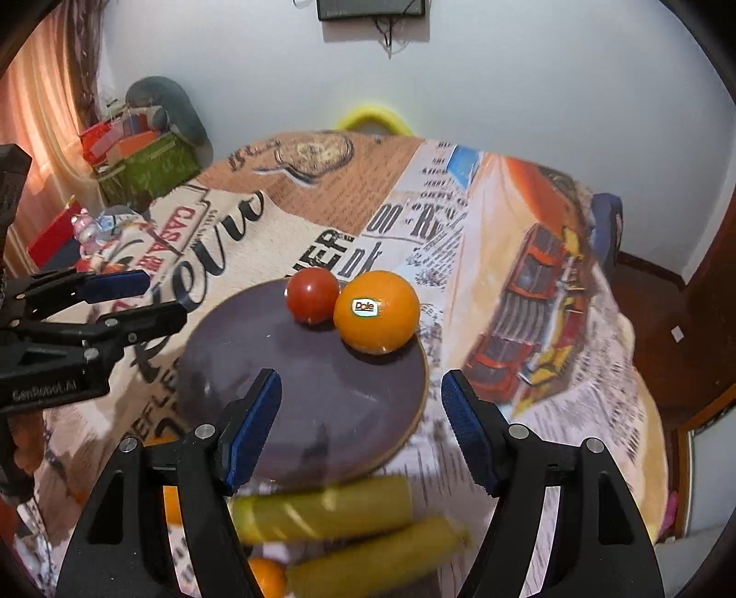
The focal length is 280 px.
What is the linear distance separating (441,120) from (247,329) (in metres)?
1.124

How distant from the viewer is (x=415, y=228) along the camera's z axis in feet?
1.041

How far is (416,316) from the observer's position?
0.202 meters

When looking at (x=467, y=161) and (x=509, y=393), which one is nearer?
(x=509, y=393)

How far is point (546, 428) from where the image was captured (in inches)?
6.68

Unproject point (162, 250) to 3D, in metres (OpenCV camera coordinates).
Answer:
(-0.265, -0.073, 0.312)

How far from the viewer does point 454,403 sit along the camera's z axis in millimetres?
94

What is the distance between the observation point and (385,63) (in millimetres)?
806

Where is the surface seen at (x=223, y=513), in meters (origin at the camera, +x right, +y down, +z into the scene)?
(-0.029, 0.045, 0.044)

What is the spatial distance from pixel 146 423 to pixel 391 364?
0.223 meters

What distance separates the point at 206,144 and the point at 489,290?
63.22 inches

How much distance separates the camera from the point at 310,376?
21.7 cm

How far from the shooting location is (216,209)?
0.362m

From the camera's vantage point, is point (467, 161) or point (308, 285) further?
point (467, 161)

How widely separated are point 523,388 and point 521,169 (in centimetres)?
34.2

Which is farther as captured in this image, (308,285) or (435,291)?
(435,291)

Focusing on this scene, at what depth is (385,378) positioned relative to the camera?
0.213 metres
